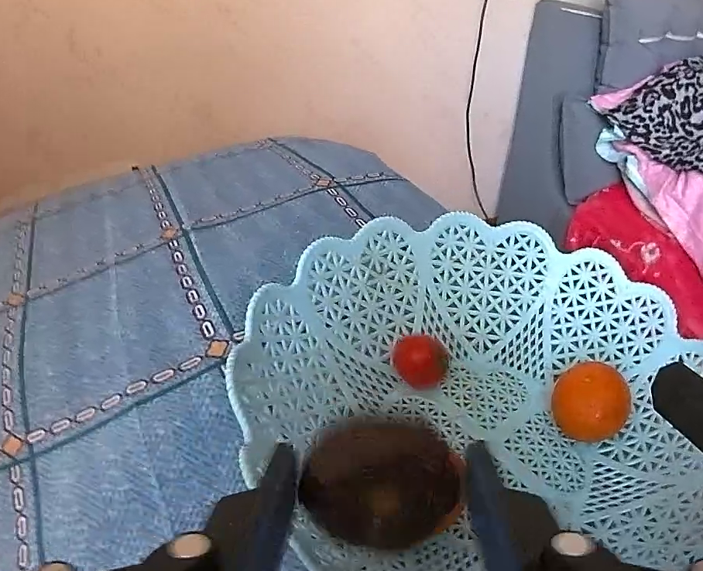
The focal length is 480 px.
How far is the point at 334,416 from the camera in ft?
0.658

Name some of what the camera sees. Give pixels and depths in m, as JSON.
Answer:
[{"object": "light blue lattice basket", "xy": [540, 278], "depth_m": 0.246}, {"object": "red tomato", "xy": [419, 359], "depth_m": 0.218}, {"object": "dark brownish round fruit", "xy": [381, 490], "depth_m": 0.100}, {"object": "blue checked cloth", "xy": [37, 364], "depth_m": 0.232}, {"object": "orange", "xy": [590, 401], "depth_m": 0.185}]

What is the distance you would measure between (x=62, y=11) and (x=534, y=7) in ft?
4.072

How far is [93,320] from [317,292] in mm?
149

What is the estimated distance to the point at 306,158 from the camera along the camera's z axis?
43.0cm

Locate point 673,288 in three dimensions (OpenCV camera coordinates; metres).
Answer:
(0.817, -0.012, 1.018)

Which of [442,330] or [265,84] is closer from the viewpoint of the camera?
[442,330]

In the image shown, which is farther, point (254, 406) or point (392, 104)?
point (392, 104)

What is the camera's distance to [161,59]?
88.4 centimetres

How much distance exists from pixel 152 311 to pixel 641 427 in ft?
0.894

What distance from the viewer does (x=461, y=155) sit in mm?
1419

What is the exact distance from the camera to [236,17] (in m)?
0.904

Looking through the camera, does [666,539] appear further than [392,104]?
No

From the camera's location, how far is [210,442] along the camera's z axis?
0.657 feet

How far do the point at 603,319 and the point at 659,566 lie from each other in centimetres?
13.6

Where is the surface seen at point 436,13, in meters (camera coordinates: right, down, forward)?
(0.208, -0.720, 1.091)

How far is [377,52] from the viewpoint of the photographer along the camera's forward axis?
3.607 feet

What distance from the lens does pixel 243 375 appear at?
0.162 m
